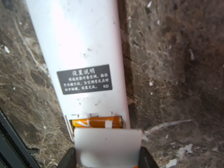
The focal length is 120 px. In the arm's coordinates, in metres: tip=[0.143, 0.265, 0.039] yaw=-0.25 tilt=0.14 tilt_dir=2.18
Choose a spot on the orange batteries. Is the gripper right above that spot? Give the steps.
Orange batteries: at (97, 121)
Going straight down, the gripper lands at: (104, 154)
Error right in the image: about -0.007 m
Error up in the image: about 0.021 m
Image right, in the arm's axes = (cos(yaw), sin(yaw)) = (cos(-0.25), sin(-0.25)) = (0.969, -0.247)
Image up, in the arm's axes = (-sin(yaw), cos(yaw)) = (0.247, 0.969)
Move = error right * image right + error up * image up = -0.007 * (0.969, -0.247) + 0.021 * (0.247, 0.969) = (-0.002, 0.022) m
Target = tip + move = (0.143, 0.265) + (-0.002, 0.022) = (0.141, 0.287) m
Distance to move = sqrt((-0.002)^2 + 0.022^2) = 0.022 m
Lined up (within 0.02 m)? 0.022 >= 0.02, so no
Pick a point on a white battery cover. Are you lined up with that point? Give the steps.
White battery cover: at (107, 147)
Going straight down, the gripper lands at: (104, 154)
Error right in the image: about 0.002 m
Error up in the image: about 0.011 m
Image right, in the arm's axes = (cos(yaw), sin(yaw)) = (cos(-0.25), sin(-0.25)) = (0.969, -0.247)
Image up, in the arm's axes = (-sin(yaw), cos(yaw)) = (0.247, 0.969)
Move = error right * image right + error up * image up = 0.002 * (0.969, -0.247) + 0.011 * (0.247, 0.969) = (0.005, 0.010) m
Target = tip + move = (0.143, 0.265) + (0.005, 0.010) = (0.148, 0.275) m
Distance to move = sqrt(0.005^2 + 0.010^2) = 0.011 m
Lined up (within 0.02 m)? 0.011 < 0.02, so yes
